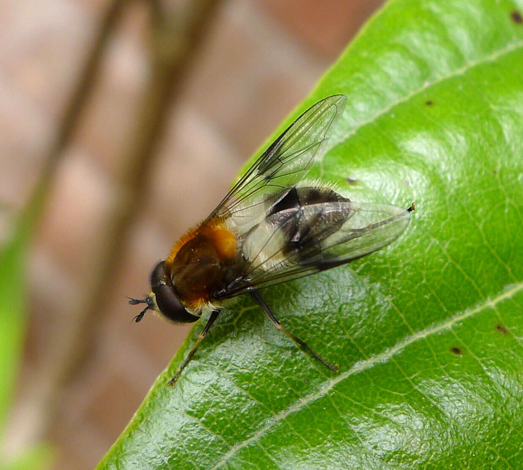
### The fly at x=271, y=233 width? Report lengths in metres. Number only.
0.009

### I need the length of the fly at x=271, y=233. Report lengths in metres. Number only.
0.013

